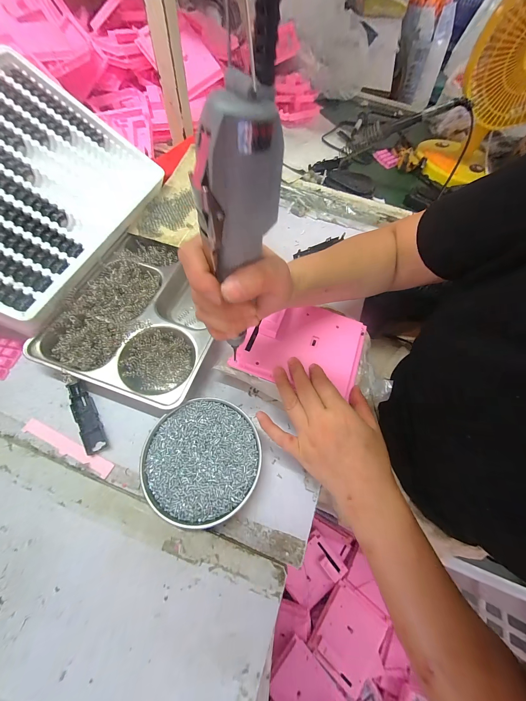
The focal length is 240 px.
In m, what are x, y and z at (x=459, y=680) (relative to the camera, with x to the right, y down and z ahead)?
(0.153, 0.257, 0.190)

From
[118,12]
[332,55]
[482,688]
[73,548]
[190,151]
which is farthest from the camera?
[332,55]

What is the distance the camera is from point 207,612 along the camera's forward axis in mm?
239

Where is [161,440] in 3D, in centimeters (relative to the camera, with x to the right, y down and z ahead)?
(-12.2, 10.8, 29.3)

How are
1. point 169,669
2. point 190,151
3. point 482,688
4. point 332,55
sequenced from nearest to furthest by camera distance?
point 482,688
point 169,669
point 190,151
point 332,55

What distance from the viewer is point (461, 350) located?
1.241 feet

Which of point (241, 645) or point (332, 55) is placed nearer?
point (241, 645)

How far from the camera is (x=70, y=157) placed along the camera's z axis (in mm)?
378

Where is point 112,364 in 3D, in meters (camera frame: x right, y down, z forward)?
(-0.194, 0.018, 0.315)

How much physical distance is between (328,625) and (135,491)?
675 millimetres

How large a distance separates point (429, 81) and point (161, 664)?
8.008 ft

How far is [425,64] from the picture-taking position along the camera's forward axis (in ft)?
4.429

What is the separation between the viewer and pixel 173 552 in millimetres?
257

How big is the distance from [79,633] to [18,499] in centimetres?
14.5

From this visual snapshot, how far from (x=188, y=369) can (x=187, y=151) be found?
0.477 metres

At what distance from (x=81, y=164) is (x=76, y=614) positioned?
0.576 meters

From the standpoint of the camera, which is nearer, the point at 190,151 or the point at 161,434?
the point at 161,434

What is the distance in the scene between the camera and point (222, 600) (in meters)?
0.243

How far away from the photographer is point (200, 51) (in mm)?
560

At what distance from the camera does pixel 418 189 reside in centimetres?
55.5

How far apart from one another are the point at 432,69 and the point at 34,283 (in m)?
2.219

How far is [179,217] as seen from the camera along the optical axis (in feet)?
1.423

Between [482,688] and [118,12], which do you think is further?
[118,12]
